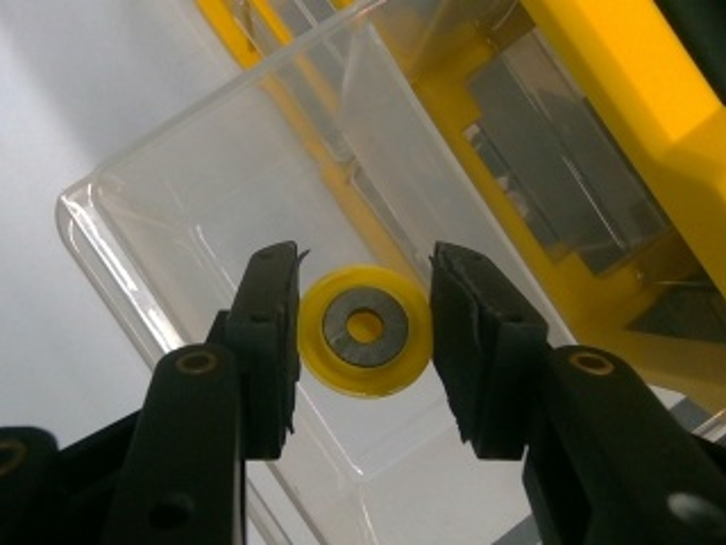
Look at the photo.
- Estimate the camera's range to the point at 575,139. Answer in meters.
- Approx. 0.199 m
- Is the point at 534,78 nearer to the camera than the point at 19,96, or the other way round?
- The point at 534,78
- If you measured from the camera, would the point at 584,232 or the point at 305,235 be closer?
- The point at 584,232
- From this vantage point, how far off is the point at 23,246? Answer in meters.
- Approx. 0.357 m
